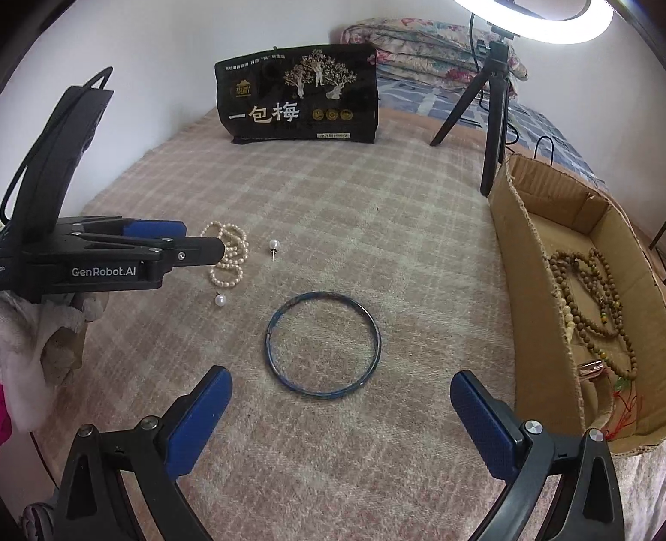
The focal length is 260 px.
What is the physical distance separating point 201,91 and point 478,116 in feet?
2.38

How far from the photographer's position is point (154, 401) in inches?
5.11

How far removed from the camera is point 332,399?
0.13 meters

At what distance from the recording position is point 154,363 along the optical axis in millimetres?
147

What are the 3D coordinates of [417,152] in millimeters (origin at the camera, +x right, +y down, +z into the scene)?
(112, -161, 319)

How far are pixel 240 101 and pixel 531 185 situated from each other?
0.39 meters

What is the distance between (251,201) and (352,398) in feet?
0.68

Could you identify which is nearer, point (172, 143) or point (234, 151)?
point (234, 151)

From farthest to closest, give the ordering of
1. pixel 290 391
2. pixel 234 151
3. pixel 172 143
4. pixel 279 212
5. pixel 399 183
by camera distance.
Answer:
pixel 172 143 → pixel 234 151 → pixel 399 183 → pixel 279 212 → pixel 290 391

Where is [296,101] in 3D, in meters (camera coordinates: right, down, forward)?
(-0.052, -0.237, 0.312)

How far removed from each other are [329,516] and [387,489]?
34mm

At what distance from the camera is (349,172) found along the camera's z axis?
28.0 centimetres

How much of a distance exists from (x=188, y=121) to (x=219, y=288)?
52.5 cm

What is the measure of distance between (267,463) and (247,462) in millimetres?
12

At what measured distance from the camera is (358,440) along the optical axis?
0.12m

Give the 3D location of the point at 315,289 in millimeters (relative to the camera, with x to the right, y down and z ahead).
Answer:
(-12, 13, 179)

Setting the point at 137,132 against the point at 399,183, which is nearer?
the point at 399,183

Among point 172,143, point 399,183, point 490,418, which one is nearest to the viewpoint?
point 490,418

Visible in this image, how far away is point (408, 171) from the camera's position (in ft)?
0.93

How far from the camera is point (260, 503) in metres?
0.09

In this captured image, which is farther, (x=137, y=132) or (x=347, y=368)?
(x=137, y=132)

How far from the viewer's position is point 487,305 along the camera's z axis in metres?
0.16

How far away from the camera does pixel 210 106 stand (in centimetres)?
50.8
